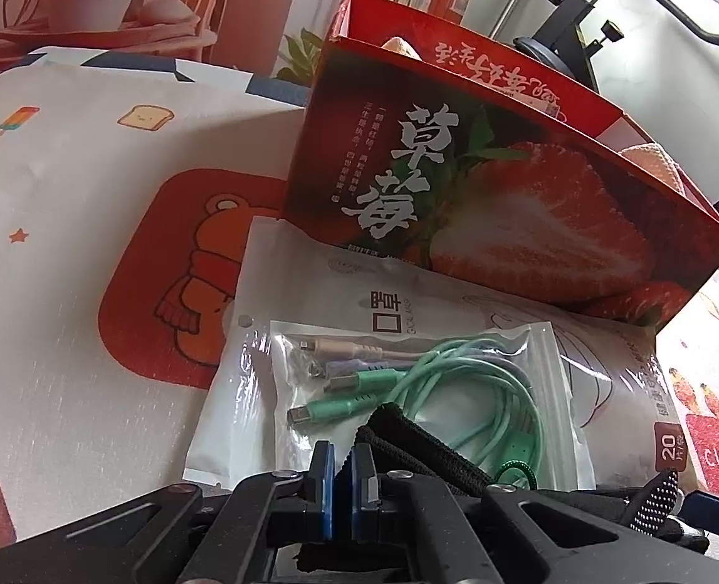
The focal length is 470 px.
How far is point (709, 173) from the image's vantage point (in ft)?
3.036

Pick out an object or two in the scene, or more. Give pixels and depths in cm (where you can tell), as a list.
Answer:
- white mask packet (505,320)
- red strawberry box (474,201): 25.8 cm
- exercise bike (570,26): 90.8 cm
- dark strip (430,445): 16.1 cm
- cartoon-print cloth (4,295): 19.2 cm

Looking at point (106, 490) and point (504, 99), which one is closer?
point (106, 490)

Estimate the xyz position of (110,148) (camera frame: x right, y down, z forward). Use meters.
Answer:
(-0.182, -0.111, 0.302)

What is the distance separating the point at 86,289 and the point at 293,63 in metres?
0.705

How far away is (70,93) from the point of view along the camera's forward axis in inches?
13.73

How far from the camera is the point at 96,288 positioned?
0.710 ft

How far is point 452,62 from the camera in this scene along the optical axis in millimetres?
403

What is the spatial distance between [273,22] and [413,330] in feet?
2.280

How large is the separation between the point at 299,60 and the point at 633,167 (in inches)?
27.71

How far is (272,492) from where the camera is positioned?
93mm

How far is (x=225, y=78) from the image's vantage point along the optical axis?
45.3 centimetres

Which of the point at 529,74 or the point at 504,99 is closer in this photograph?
the point at 504,99

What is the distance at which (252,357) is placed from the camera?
200 millimetres

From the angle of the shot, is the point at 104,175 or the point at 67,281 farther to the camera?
the point at 104,175

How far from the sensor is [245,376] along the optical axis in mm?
194

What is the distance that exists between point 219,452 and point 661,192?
27.8 cm

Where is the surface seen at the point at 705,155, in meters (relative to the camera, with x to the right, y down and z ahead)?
(0.889, -0.379, 0.926)
